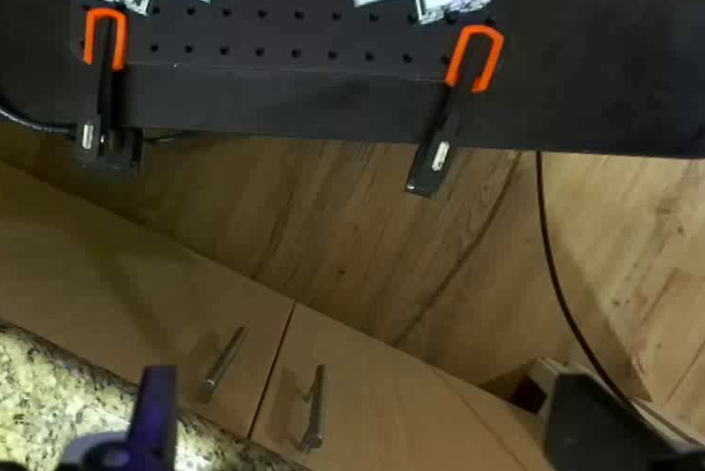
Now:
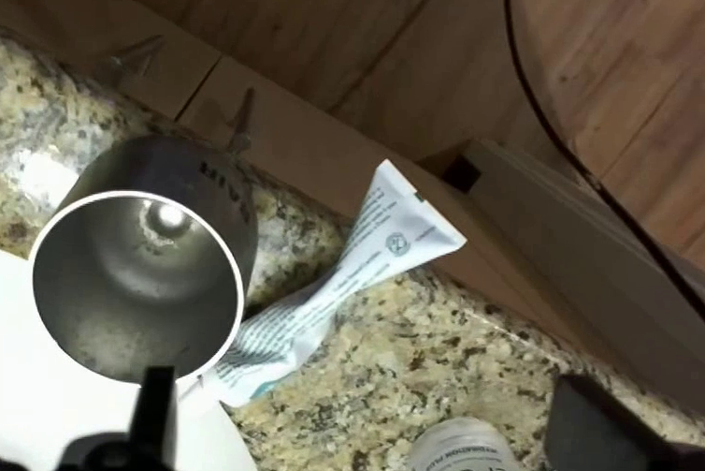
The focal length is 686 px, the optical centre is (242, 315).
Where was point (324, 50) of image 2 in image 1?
[387, 290]
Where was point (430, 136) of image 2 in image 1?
[495, 359]
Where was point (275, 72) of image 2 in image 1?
[343, 310]
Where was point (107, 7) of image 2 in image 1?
[197, 283]
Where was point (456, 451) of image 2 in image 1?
out of view
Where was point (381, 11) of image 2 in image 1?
[435, 255]
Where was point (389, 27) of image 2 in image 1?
[444, 268]
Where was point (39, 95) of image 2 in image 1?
hidden
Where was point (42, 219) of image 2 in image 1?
out of view
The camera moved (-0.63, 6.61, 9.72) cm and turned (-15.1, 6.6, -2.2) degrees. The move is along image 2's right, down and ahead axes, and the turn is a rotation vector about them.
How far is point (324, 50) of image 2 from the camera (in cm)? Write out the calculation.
Match in image 1: (387, 290)
Lens distortion: small
Corrected for the turn = (387, 290) rotated by (15.1, -6.6, 2.2) degrees = (315, 109)
Disparity in y = 109 - 50 = 59 px
Pixels from centre = 109 - 315 = -206 px
Depth = (focal length · move down - pixels from centre · move ahead) / disparity = (686 · 6.61 - (-206) · 9.72) / 59 = (4534.46 - (-2002.32)) / 59 = 6536.78 / 59 = 110.8 cm
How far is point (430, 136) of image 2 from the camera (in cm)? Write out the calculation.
Match in image 1: (495, 359)
Lens distortion: small
Corrected for the turn = (495, 359) rotated by (15.1, -6.6, 2.2) degrees = (413, 186)
Disparity in y = 186 - 136 = 50 px
Pixels from centre = 186 - 315 = -129 px
Depth = (focal length · move down - pixels from centre · move ahead) / disparity = (686 · 6.61 - (-129) · 9.72) / 50 = (4534.46 - (-1253.88)) / 50 = 5788.34 / 50 = 115.8 cm
